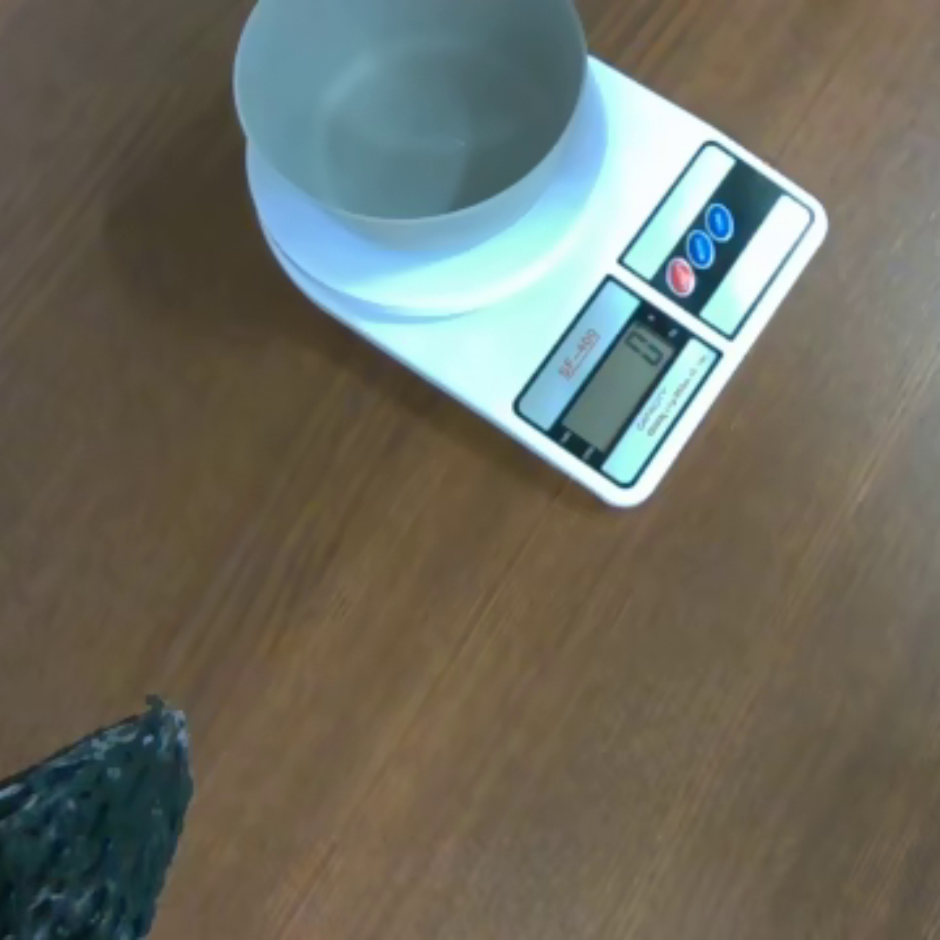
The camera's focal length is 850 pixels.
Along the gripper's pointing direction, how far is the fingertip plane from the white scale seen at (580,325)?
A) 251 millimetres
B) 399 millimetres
A)

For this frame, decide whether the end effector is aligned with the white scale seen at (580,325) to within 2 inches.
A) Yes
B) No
A)

